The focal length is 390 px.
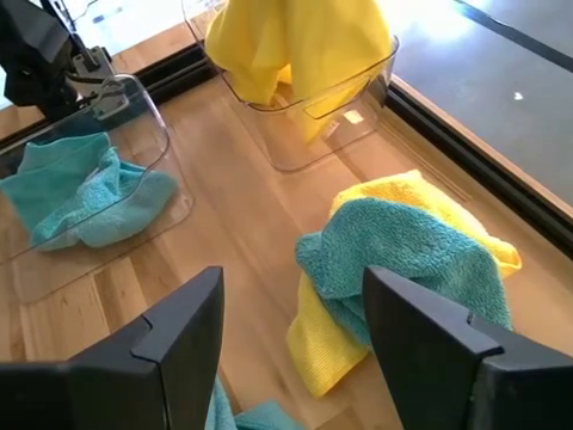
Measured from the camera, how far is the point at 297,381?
0.334 m

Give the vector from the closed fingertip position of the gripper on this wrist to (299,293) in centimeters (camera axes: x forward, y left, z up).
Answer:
(24.6, -0.7, -5.3)

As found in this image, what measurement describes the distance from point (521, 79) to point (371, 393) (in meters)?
1.774

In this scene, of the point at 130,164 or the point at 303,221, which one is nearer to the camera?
the point at 303,221

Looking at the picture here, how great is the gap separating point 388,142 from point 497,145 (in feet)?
4.097

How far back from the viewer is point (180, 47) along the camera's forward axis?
2.059 feet

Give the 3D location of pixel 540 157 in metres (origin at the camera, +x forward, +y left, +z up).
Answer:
(1.445, -0.915, 0.210)

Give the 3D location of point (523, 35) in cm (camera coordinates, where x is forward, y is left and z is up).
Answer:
(182.0, -107.9, 82.3)

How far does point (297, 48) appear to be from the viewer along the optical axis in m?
0.379

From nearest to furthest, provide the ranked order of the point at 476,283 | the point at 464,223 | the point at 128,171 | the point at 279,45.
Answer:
1. the point at 476,283
2. the point at 464,223
3. the point at 279,45
4. the point at 128,171

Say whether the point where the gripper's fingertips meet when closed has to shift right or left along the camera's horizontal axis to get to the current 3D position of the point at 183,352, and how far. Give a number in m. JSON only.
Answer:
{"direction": "left", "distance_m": 0.022}

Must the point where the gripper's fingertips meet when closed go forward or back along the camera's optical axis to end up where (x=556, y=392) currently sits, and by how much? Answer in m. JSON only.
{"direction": "back", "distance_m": 0.062}

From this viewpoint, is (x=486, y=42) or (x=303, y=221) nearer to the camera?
(x=303, y=221)

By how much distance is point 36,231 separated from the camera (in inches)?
16.73

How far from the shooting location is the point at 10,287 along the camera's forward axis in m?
0.427

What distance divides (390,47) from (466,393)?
0.380 meters

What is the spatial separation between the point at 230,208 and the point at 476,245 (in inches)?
10.09

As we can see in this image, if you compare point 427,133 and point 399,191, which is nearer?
point 399,191

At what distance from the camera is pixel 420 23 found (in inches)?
78.08

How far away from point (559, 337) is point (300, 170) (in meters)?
0.291

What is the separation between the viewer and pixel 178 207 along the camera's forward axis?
45.6 cm

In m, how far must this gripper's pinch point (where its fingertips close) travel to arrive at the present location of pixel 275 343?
0.264

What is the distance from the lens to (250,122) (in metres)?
0.517

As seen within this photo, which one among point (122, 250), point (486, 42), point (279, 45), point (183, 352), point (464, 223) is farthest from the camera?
point (486, 42)

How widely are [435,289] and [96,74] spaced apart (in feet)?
1.911

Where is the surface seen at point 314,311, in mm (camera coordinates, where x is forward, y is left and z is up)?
(341, -24, -84)

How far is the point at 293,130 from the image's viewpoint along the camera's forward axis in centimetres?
41.3
